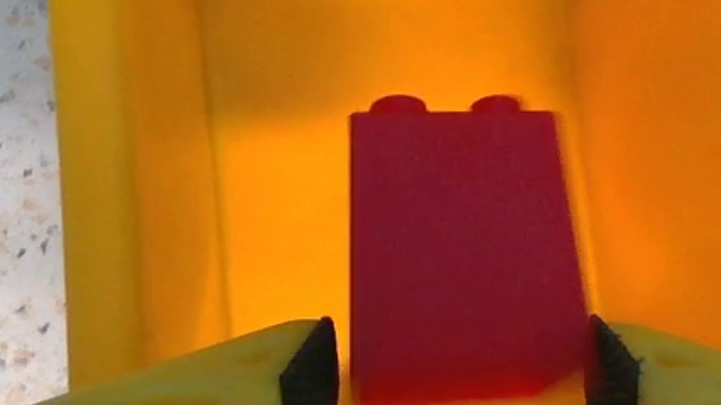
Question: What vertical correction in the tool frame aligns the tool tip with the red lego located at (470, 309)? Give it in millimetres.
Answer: up 9

